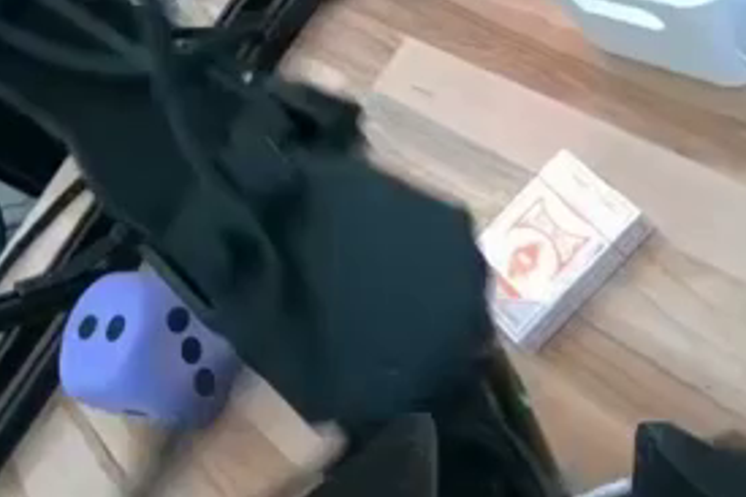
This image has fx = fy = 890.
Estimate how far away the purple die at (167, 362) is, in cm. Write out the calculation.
Actual size: about 10.8 cm
Opposite edges: (71, 314), (229, 393)
Size in the image = sqrt((229 - 71)^2 + (393 - 314)^2) = 177 px
Depth = focal length * actual size / size in the image = 890 * 10.8 / 177 = 54.3 cm
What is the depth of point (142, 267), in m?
0.67
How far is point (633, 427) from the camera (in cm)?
42.1
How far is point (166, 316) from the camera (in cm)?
53.0
